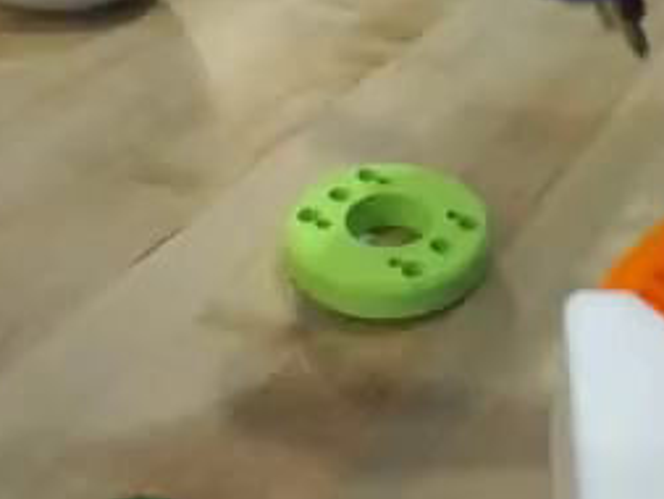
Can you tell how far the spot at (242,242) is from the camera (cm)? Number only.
44.5
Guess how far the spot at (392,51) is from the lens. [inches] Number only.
22.6
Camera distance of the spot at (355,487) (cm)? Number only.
34.0
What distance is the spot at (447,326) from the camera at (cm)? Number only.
39.4
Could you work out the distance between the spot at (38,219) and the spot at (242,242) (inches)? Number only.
3.8
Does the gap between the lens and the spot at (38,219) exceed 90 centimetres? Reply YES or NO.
NO.
